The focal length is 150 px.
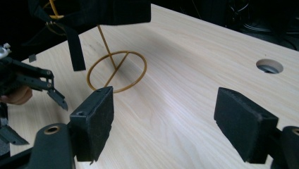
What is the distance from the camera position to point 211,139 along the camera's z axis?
0.250m

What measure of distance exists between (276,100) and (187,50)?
0.738ft

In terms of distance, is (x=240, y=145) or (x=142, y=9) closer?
(x=240, y=145)

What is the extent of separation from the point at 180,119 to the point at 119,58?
0.254 m

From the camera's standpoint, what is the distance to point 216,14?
4.353ft

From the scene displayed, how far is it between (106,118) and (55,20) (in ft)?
0.672

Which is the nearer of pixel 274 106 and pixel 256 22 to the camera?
pixel 274 106

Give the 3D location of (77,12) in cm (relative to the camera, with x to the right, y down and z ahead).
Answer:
(-10.1, -10.1, 21.4)

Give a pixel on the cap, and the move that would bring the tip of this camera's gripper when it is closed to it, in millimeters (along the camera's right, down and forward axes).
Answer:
(119, 12), offset (-53, -114, 115)

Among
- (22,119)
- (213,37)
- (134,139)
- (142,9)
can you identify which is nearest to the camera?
(142,9)

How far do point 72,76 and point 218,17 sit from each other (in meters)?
1.342

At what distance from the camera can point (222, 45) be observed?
1.335 ft

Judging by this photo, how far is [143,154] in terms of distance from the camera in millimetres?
250

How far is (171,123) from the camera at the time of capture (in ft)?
0.921

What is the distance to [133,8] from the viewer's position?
23.8cm

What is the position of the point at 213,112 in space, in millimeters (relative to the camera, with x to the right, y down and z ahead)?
(118, 51, 281)

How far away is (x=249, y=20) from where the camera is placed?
5.202ft

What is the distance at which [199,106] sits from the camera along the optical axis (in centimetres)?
29.4
